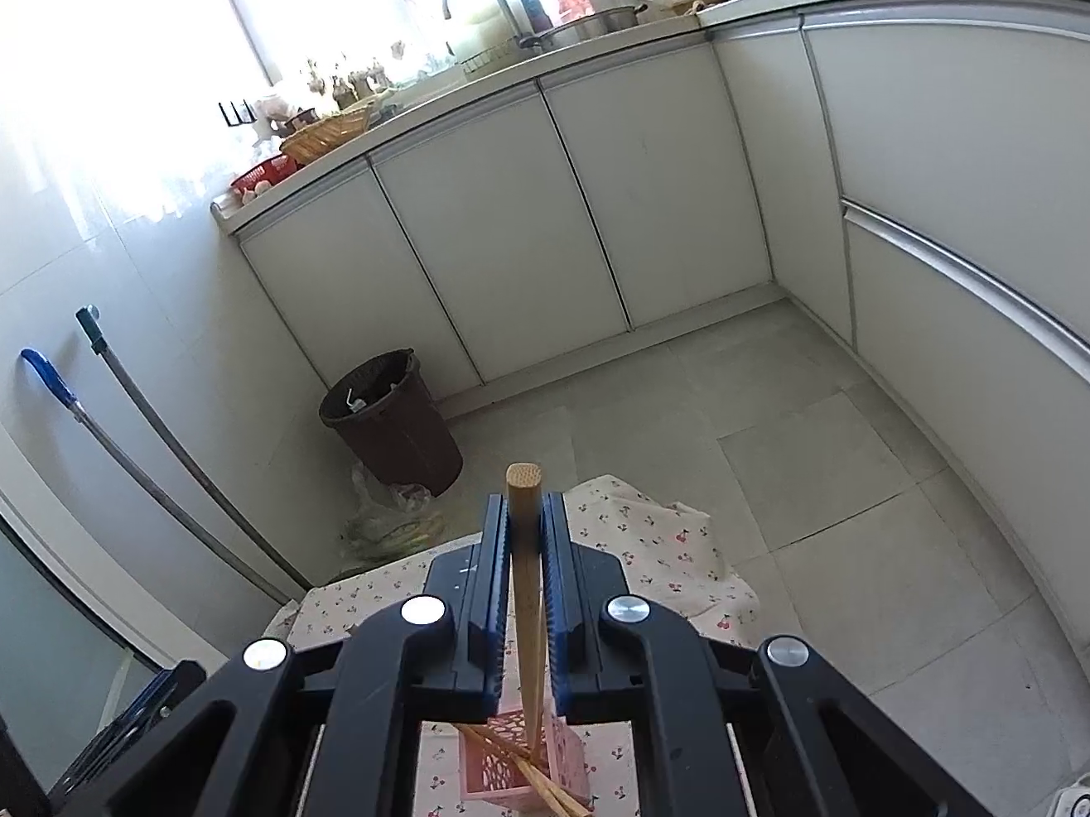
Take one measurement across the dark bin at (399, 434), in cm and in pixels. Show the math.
True size ≈ 21.2 cm
Edge pixels: (352, 450), (438, 411)
Size in the image = sqrt((438 - 352)^2 + (450 - 411)^2) = 94 px
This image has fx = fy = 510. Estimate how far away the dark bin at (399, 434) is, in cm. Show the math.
Distance from the camera = focal length * true size / size in the image = 510 * 21.2 / 94 = 115.0 cm
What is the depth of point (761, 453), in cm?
89.4
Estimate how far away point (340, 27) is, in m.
1.322
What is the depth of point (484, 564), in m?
0.092
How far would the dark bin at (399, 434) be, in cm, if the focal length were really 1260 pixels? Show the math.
Distance from the camera = focal length * true size / size in the image = 1260 * 21.2 / 94 = 284.2 cm
